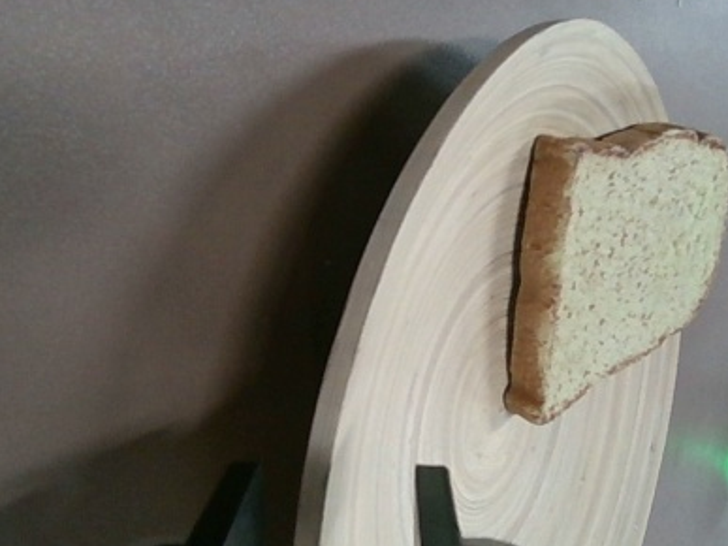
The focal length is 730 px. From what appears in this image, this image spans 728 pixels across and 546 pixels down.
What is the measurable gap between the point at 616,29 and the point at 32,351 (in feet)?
1.173

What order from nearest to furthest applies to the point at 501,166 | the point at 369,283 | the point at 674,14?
the point at 369,283 < the point at 501,166 < the point at 674,14

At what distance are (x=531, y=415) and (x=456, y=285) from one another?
0.080m

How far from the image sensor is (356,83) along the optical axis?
0.744 feet

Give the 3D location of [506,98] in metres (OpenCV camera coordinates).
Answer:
(0.044, -0.054, 0.223)

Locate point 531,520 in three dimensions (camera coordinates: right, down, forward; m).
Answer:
(0.072, 0.107, 0.315)

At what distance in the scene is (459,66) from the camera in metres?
0.274

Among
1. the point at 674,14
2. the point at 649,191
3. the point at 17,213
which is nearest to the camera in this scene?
the point at 17,213

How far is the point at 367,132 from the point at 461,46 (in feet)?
0.219

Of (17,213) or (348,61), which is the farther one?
(348,61)

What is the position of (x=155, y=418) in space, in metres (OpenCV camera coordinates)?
(-0.051, 0.036, 0.180)

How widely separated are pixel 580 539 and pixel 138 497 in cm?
23.9

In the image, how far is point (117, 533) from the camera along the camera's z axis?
17.6 centimetres

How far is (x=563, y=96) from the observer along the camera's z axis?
0.842 feet

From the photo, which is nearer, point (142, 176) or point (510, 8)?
point (142, 176)

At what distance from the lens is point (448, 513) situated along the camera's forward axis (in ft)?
0.457

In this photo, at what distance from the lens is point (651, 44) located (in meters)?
0.449

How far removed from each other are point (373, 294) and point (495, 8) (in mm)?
172

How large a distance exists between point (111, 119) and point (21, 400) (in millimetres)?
63

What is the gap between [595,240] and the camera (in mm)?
278

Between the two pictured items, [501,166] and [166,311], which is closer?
[166,311]

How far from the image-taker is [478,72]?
0.658 feet

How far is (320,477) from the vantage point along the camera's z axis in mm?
161
